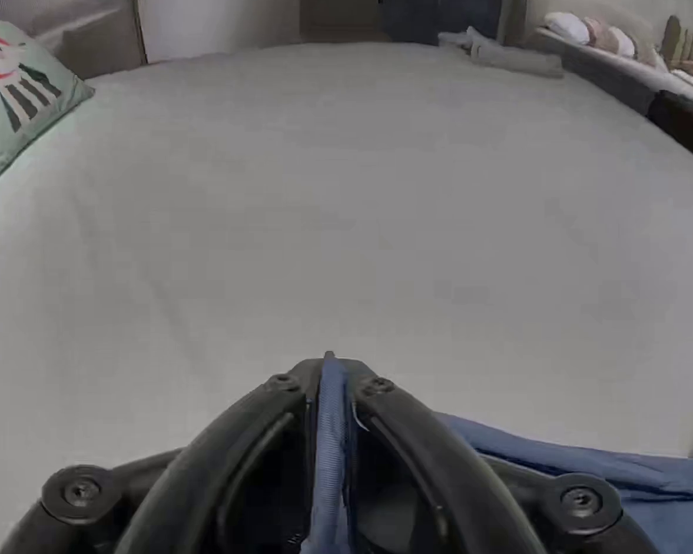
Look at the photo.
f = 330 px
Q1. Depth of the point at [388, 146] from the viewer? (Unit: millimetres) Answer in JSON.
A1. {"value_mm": 387}

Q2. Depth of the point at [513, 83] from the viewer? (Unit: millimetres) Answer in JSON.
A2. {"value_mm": 607}

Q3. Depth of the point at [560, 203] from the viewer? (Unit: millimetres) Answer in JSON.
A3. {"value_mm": 320}

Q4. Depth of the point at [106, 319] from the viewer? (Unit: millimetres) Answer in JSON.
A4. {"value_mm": 221}

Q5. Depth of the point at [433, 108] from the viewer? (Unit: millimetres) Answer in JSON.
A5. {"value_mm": 476}

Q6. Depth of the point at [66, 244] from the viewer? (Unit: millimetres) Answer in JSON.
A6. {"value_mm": 271}

